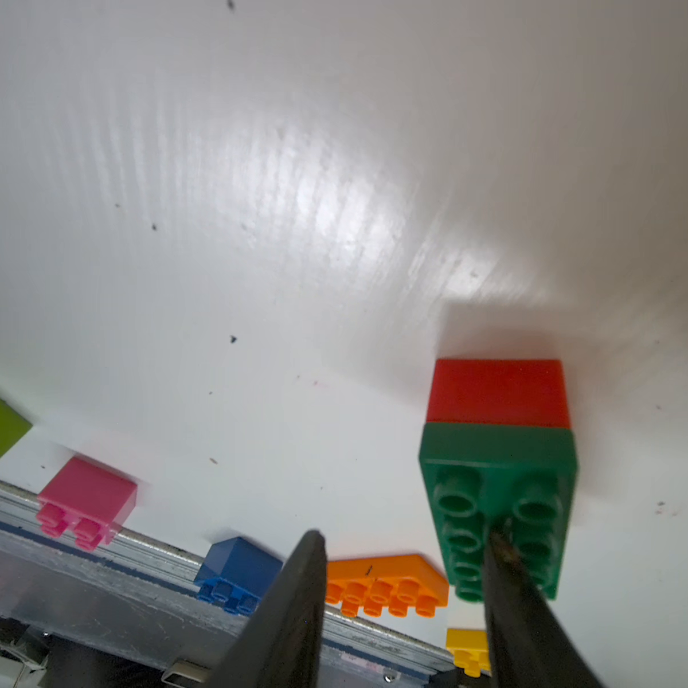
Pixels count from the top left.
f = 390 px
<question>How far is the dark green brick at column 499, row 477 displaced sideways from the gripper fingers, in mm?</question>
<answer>Right: 20 mm.</answer>
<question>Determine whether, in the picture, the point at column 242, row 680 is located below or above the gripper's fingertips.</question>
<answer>Below.</answer>
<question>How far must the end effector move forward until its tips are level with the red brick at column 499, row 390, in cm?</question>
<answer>~1.5 cm.</answer>
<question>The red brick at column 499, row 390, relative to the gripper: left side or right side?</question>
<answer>Right.</answer>
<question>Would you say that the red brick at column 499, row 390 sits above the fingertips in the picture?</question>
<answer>Yes.</answer>
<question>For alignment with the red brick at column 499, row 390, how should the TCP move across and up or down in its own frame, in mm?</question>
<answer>Right: 23 mm, up: 36 mm.</answer>
